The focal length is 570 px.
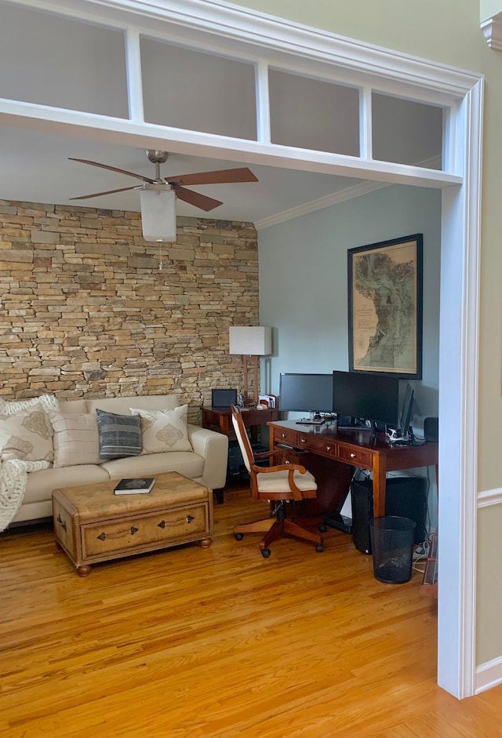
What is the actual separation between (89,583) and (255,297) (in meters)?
3.51

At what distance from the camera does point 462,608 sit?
2.32 metres

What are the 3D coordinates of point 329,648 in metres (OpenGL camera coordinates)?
(0.38, -1.34, -2.73)

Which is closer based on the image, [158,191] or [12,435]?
[158,191]

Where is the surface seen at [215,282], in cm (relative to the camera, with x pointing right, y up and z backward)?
(-37, 89, -585)

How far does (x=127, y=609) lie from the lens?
3.15 m

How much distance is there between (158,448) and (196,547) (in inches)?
44.6

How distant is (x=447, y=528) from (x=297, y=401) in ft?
8.40

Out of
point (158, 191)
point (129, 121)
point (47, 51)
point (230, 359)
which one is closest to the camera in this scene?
point (129, 121)

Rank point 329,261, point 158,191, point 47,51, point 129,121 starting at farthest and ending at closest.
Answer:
point 329,261, point 158,191, point 47,51, point 129,121

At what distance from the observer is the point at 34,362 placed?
16.6ft

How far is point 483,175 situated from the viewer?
228 centimetres

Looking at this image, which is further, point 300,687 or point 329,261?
point 329,261

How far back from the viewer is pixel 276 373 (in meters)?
5.87

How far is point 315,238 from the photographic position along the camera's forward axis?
5.11 m

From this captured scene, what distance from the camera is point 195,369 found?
579cm

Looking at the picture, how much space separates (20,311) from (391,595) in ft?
12.3

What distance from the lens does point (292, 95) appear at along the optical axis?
2.81m

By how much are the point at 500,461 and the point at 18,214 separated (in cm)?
433

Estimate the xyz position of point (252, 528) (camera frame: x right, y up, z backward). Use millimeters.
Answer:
(14, -1158, -4105)

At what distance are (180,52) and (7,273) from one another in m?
3.14

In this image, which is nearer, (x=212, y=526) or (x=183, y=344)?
(x=212, y=526)

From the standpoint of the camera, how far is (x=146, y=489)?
389cm
